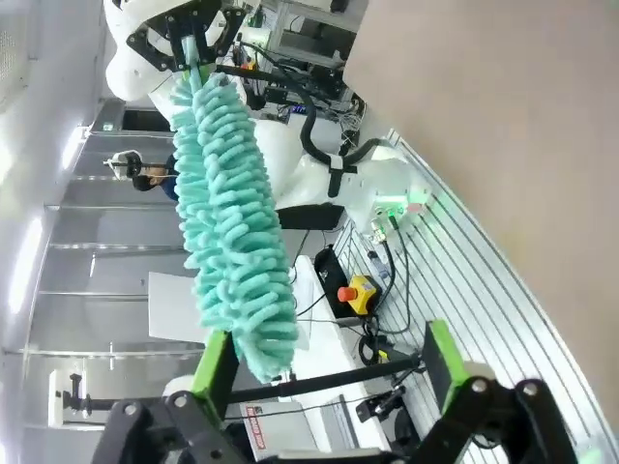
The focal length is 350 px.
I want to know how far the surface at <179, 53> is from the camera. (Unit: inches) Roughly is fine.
roughly 12 in

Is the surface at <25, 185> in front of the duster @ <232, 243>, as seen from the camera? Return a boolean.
false

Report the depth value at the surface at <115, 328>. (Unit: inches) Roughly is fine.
roughly 95 in

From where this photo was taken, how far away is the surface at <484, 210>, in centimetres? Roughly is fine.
roughly 44 cm

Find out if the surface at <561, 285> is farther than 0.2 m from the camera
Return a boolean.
true

